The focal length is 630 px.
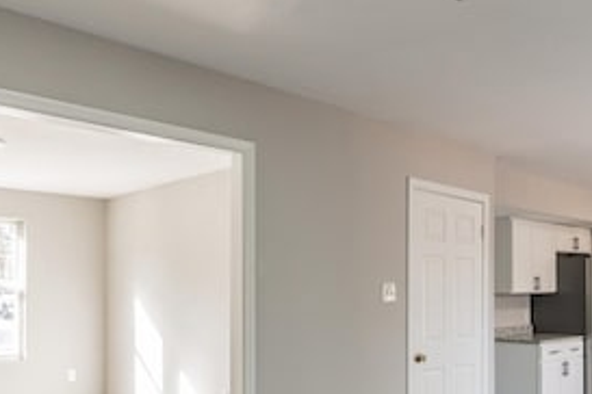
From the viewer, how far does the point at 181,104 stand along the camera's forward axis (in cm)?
330

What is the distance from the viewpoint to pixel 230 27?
2899mm

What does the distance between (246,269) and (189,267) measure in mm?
3118

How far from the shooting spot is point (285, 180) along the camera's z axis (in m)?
3.68

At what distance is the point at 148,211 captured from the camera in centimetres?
717

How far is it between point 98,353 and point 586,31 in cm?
661

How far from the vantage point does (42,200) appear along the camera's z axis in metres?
7.46

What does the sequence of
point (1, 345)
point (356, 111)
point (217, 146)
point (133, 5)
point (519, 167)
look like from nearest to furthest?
point (133, 5)
point (217, 146)
point (356, 111)
point (519, 167)
point (1, 345)

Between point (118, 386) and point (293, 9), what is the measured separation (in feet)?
19.4

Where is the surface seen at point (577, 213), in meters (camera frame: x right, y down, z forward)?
(3.02, 0.18, 6.46)

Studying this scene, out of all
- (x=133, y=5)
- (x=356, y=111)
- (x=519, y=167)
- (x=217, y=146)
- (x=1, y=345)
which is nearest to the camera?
(x=133, y=5)

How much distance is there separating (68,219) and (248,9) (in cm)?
556

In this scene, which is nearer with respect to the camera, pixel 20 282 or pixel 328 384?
pixel 328 384

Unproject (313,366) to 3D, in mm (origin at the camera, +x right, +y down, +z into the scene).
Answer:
(114, 1011, 3653)

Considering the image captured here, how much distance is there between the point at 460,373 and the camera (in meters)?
4.65

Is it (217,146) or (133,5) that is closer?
(133,5)

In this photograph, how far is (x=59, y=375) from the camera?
7.31m

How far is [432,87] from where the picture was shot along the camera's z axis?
3.56 m

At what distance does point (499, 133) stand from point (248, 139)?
6.41 feet

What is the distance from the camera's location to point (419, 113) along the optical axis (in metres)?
4.08

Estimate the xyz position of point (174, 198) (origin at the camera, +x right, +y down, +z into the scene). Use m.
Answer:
(-1.21, 0.05, 6.77)

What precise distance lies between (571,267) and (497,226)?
112 centimetres
